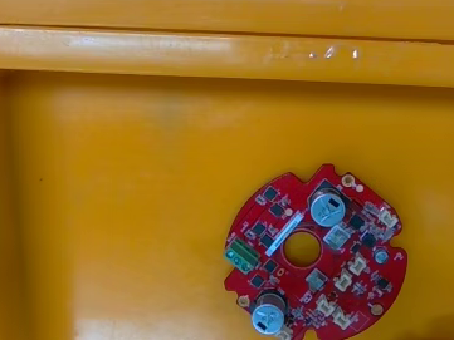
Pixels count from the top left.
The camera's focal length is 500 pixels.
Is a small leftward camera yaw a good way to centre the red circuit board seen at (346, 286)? no
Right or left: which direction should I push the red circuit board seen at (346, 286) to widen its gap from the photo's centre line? right
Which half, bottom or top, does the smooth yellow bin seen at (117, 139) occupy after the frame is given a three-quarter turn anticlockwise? top
